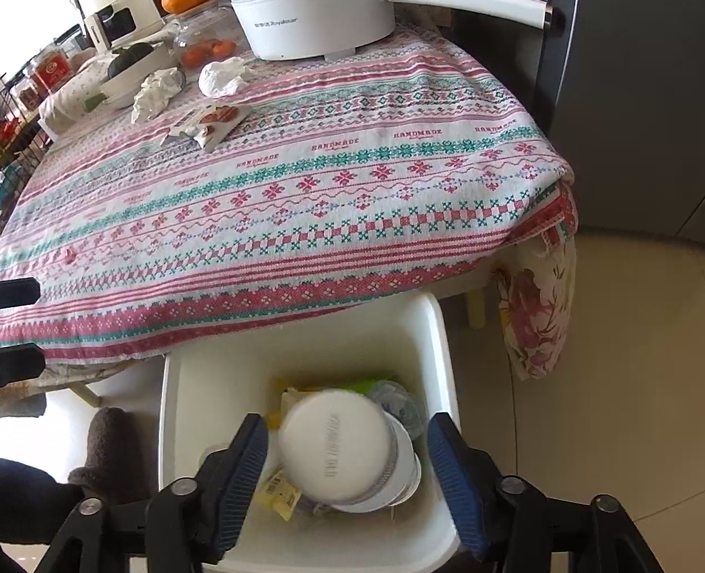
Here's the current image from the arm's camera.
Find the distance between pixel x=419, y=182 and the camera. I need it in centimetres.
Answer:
The camera is 23.1 centimetres from pixel x=419, y=182.
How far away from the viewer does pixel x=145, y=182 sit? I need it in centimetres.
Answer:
It's 31.3 centimetres away.
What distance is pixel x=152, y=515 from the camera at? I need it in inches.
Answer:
The depth is 2.2 inches.
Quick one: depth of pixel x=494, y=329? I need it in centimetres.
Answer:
The camera is 49.0 centimetres from pixel x=494, y=329.
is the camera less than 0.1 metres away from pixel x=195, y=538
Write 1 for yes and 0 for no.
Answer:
1
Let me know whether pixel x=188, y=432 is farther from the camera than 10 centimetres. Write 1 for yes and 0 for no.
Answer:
1
